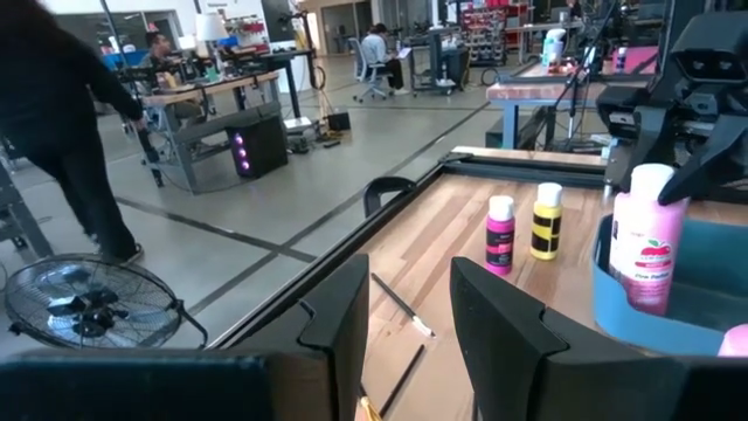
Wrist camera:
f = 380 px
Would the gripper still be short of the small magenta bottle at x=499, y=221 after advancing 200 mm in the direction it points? Yes
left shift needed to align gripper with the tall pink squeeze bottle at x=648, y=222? No
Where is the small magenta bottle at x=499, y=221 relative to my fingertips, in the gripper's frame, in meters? Right 0.136 m, down 0.108 m, forward 0.325 m
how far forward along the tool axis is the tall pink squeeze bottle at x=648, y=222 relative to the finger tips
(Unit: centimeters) 19.2 cm
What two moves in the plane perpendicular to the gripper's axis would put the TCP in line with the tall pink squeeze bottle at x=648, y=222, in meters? Right 0.213 m, down 0.057 m
